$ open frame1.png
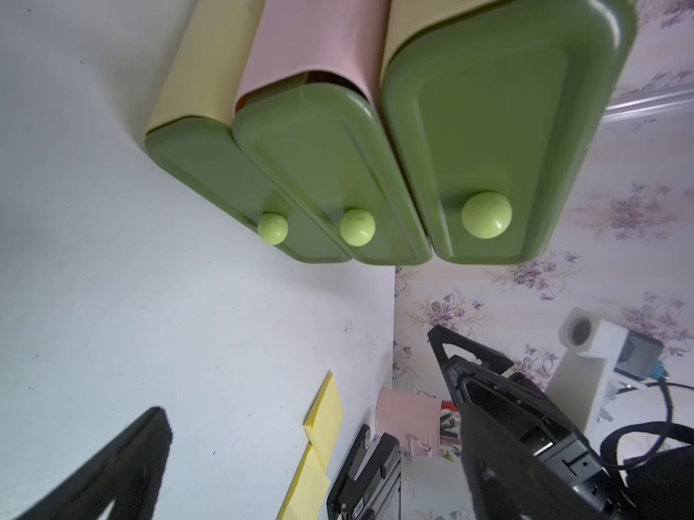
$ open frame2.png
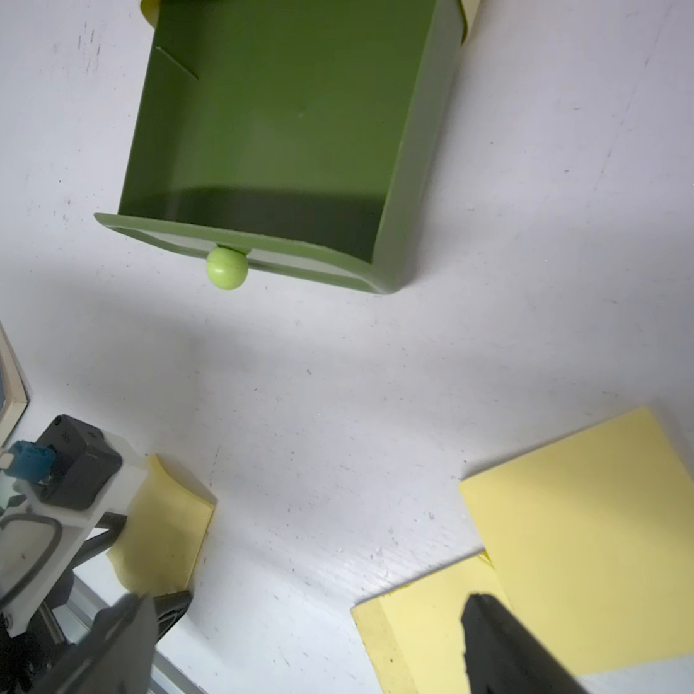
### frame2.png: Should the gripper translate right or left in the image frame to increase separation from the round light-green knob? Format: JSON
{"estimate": "right"}

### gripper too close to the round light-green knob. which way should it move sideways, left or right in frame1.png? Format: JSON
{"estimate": "left"}

